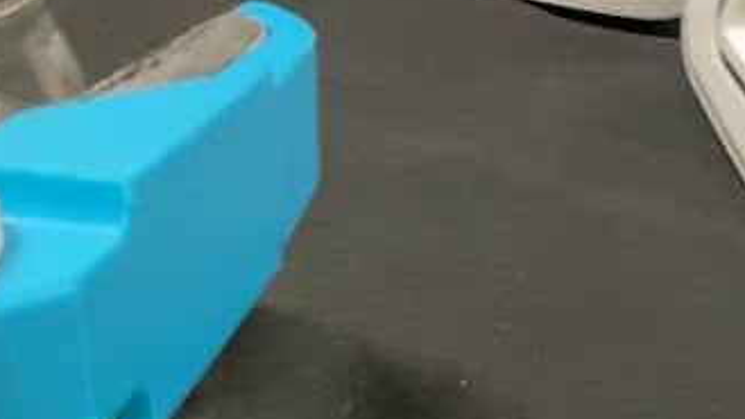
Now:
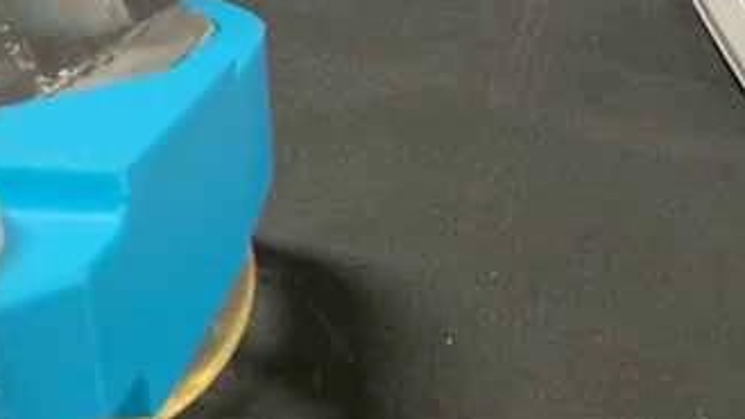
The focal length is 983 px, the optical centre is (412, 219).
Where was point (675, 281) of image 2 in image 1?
[671, 341]
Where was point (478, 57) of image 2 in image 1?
[498, 129]
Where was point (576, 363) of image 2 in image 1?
[578, 409]
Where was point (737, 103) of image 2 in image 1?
[732, 182]
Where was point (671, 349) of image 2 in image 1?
[664, 401]
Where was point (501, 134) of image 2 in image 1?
[516, 200]
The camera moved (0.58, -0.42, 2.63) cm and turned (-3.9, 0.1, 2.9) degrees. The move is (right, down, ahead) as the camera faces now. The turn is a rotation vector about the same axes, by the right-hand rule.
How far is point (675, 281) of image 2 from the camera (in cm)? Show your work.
Same point in image 1: (671, 341)
Lens distortion: small
With the camera's turn undone = (671, 341) rotated by (3.9, -0.1, -2.9) degrees = (672, 260)
Parallax in y = 260 - 281 = -21 px
Pixels from centre = 260 - 219 = 41 px
Depth = (focal length * move down - pixels from centre * move ahead) / parallax = (983 * (-0.42) - 41 * 2.63) / (-21) = (-412.86 - 107.83) / (-21) = -520.69 / (-21) = 24.8 cm
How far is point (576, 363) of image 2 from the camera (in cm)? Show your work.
Same point in image 1: (578, 409)
Lens distortion: small
With the camera's turn undone = (578, 409) rotated by (3.9, -0.1, -2.9) degrees = (582, 332)
Parallax in y = 332 - 363 = -31 px
Pixels from centre = 332 - 219 = 113 px
Depth = (focal length * move down - pixels from centre * move ahead) / parallax = (983 * (-0.42) - 113 * 2.63) / (-31) = (-412.86 - 297.19) / (-31) = -710.05 / (-31) = 22.9 cm
